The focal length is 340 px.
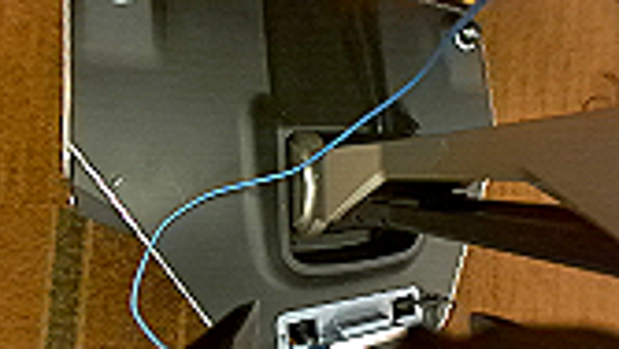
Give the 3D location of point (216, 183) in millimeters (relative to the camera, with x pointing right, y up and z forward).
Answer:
(-113, -11, 410)

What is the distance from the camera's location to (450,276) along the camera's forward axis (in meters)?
0.539

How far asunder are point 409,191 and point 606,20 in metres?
1.440

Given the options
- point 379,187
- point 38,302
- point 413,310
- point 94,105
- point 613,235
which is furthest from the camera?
point 38,302

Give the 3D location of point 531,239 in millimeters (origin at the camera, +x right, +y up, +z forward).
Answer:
(115, -34, 175)

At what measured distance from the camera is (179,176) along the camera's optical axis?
0.399 metres

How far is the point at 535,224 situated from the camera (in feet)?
0.563

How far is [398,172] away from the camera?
260 mm

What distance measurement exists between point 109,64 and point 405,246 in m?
0.448

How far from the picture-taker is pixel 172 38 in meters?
0.412

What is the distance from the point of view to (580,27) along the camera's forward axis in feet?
3.759

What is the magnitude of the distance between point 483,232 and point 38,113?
0.706 m

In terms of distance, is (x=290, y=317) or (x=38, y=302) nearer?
(x=290, y=317)

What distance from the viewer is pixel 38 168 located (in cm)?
58.9

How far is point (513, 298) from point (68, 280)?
1153mm

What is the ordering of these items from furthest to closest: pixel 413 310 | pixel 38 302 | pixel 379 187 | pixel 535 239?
pixel 38 302 > pixel 413 310 > pixel 379 187 > pixel 535 239

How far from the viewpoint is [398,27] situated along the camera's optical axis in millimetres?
540

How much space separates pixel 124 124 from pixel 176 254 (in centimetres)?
16.1

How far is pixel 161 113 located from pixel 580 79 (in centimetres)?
135.3

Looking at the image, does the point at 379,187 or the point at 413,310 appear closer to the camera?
the point at 379,187

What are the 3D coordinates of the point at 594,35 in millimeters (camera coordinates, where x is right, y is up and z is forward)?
(993, 485, 1176)

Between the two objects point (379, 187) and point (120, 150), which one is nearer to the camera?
point (379, 187)

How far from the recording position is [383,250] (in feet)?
1.626
